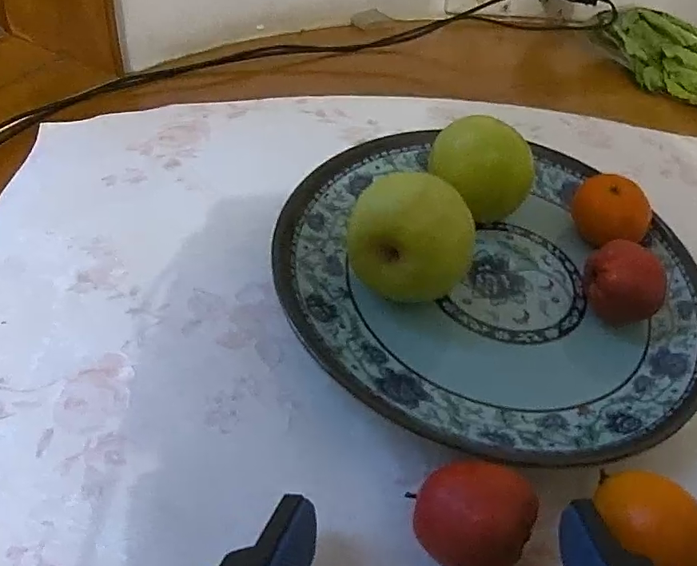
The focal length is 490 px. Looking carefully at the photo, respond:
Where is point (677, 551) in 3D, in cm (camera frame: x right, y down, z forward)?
(8.5, 6.8, 9.2)

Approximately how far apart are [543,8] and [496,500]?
1.998ft

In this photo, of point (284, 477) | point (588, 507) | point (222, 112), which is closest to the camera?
point (588, 507)

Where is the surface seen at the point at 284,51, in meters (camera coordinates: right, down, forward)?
(-0.060, -0.198, 0.382)

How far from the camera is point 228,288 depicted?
184mm

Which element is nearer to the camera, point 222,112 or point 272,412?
point 272,412

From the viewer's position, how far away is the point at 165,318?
0.174m

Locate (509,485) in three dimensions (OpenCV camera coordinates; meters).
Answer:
(0.038, 0.048, 0.105)

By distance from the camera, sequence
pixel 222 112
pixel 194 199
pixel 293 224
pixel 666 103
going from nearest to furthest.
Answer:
pixel 293 224, pixel 194 199, pixel 222 112, pixel 666 103

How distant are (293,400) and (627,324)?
12.6cm

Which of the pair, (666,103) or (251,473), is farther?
(666,103)

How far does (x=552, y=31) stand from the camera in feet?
1.632

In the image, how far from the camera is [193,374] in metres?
0.156

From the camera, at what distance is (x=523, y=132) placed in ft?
0.952

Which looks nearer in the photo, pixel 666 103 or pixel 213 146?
pixel 213 146

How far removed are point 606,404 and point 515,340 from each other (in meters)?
0.039

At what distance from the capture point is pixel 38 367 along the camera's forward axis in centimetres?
15.8

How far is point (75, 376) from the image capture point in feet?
0.510

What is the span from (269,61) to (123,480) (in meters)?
0.346

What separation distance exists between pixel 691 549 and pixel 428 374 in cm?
9.7

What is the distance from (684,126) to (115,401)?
0.465 m

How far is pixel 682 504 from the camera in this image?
97 millimetres

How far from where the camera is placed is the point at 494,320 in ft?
0.554
